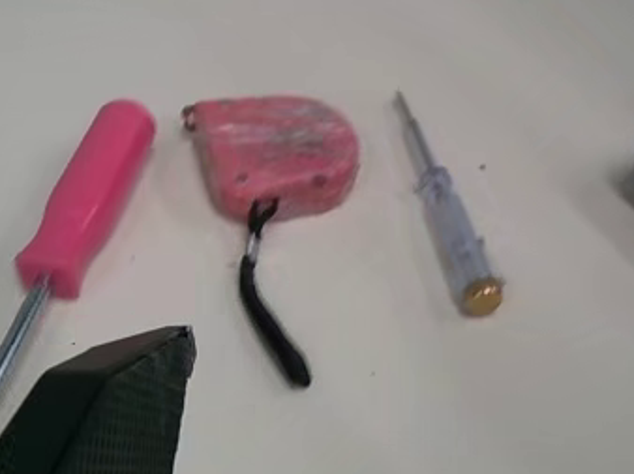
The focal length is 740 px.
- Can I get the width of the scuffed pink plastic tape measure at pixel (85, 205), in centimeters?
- Approximately 2.0 centimeters.
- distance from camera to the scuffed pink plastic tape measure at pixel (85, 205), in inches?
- Approximately 9.0 inches.
